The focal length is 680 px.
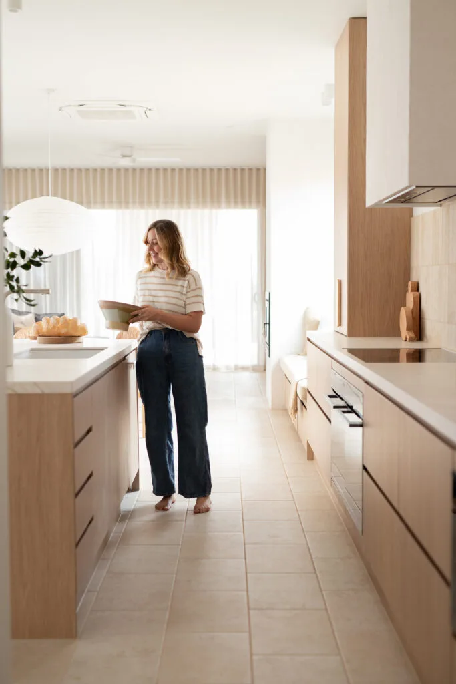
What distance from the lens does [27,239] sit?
19.3 ft

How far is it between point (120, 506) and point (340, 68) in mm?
2814

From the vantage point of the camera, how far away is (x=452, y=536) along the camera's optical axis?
1.44 meters

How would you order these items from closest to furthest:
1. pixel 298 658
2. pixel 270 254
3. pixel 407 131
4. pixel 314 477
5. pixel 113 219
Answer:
pixel 298 658, pixel 407 131, pixel 314 477, pixel 270 254, pixel 113 219

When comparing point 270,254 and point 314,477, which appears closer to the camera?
point 314,477

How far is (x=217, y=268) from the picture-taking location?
8484mm

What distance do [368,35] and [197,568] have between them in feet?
8.16

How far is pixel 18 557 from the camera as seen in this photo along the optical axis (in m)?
2.10

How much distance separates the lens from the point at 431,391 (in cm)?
190

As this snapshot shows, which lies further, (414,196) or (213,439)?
(213,439)

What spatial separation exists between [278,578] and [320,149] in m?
4.37

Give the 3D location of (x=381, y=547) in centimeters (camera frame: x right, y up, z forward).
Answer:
(49, -65, 215)

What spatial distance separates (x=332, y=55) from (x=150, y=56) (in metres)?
1.18

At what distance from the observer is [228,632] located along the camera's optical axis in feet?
7.02

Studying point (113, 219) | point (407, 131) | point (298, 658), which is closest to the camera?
point (298, 658)

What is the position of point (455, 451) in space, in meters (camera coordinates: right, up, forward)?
(0.48, -0.23, 1.42)

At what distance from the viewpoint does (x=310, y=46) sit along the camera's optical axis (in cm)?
424

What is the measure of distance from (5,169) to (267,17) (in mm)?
5366

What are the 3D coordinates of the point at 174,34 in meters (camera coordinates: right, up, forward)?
(-0.32, 1.81, 4.01)

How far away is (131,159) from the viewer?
24.9 ft

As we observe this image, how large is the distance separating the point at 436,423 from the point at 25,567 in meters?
1.33

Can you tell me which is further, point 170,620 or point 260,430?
point 260,430

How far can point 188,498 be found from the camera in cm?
339
